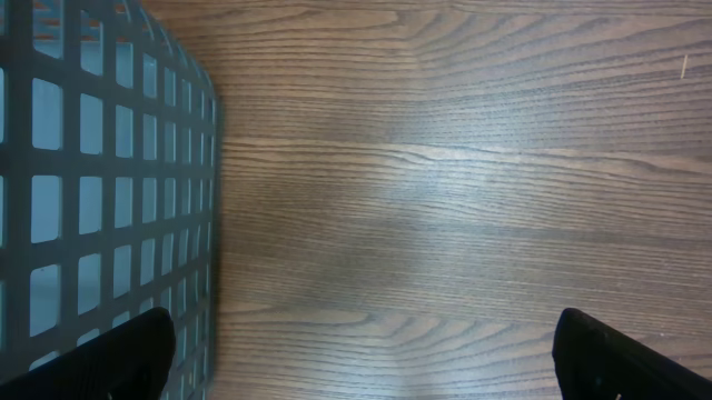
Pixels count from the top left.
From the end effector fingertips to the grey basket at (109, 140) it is 7 inches.
